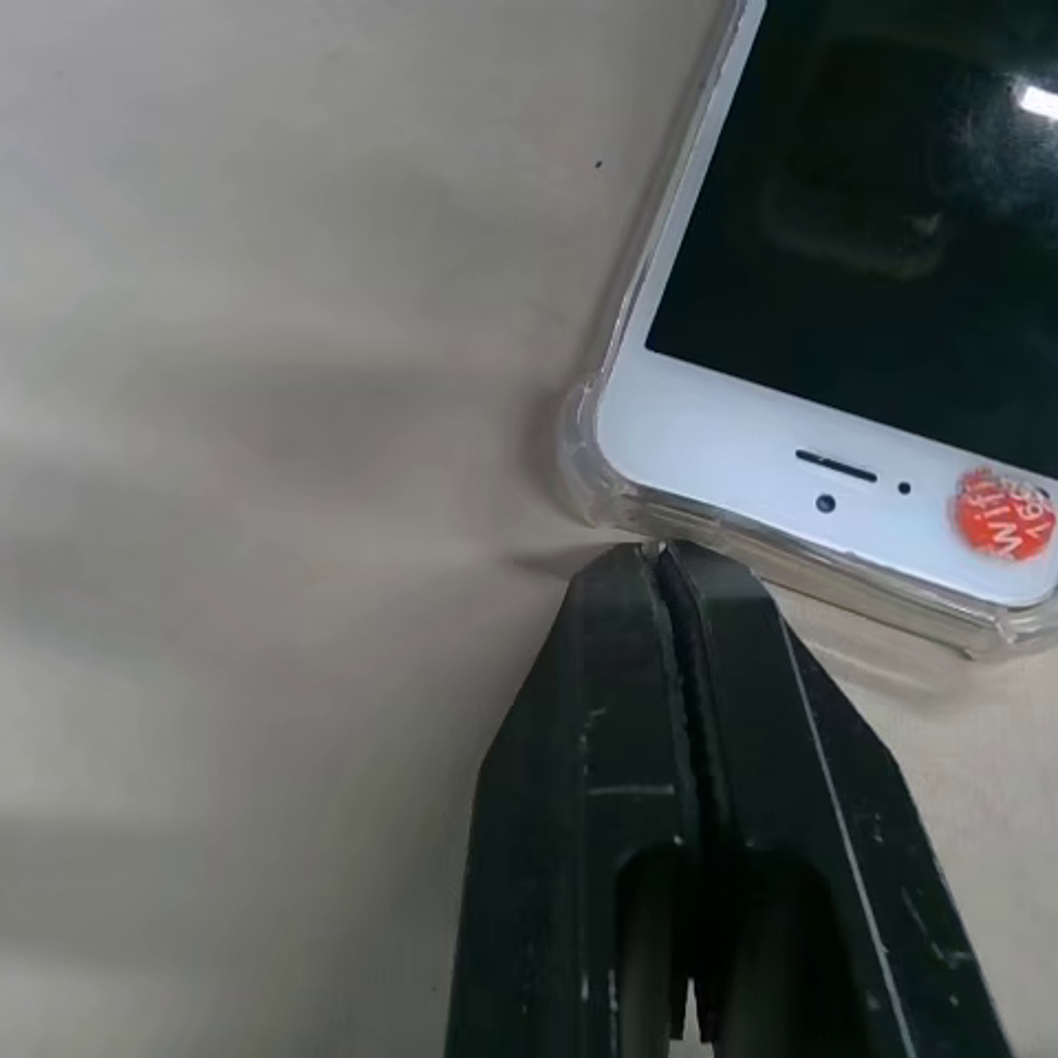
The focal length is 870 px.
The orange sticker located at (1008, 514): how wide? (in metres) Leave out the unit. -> 0.011
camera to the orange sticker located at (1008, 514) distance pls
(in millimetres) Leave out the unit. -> 95
